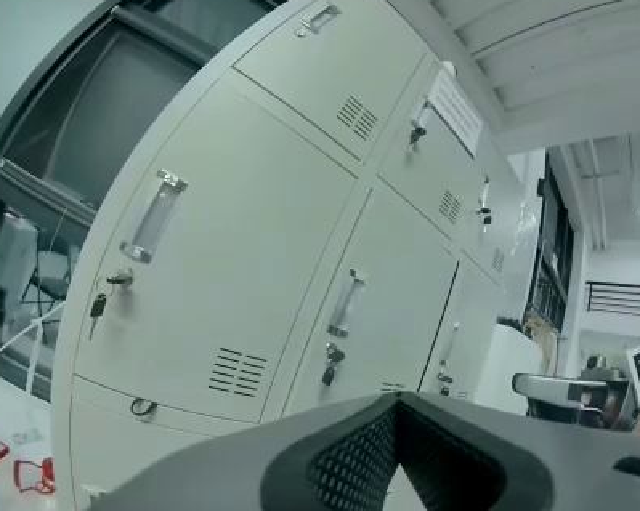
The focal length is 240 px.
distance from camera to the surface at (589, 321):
3.25 m
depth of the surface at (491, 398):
0.54 m
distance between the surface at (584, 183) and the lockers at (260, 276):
5.79 m
